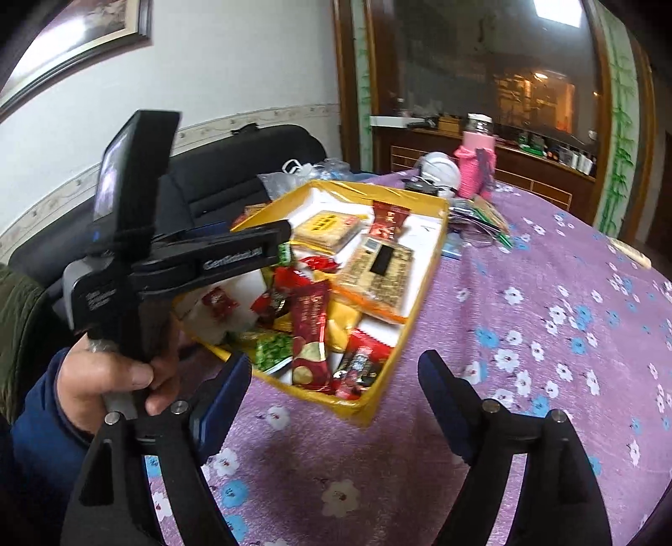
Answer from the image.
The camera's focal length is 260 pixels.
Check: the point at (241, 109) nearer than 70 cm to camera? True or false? False.
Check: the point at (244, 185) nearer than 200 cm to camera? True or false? True.
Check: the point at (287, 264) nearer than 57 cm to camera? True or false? True.
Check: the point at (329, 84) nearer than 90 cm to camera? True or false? False.
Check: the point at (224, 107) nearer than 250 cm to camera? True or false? True.
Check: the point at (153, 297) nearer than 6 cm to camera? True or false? False.
